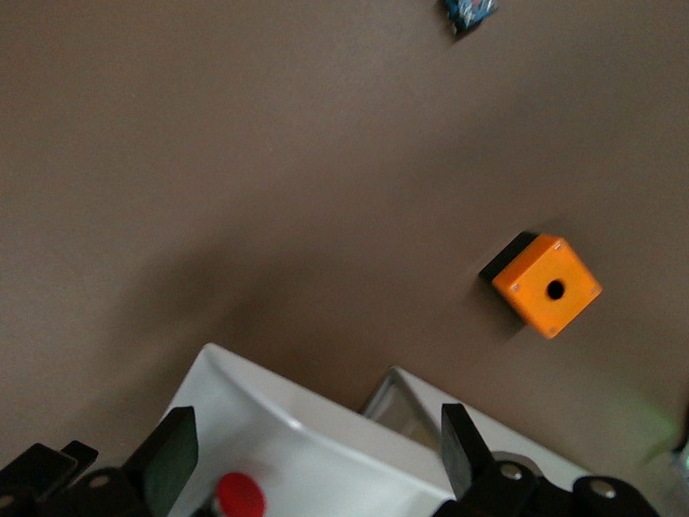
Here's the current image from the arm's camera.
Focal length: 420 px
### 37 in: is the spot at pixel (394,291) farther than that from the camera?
no

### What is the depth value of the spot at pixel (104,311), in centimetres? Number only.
41.2

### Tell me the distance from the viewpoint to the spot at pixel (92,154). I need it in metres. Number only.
0.382

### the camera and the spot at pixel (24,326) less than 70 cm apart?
yes

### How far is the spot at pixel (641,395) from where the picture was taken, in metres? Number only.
0.535

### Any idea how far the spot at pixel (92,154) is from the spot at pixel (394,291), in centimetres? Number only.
32.4

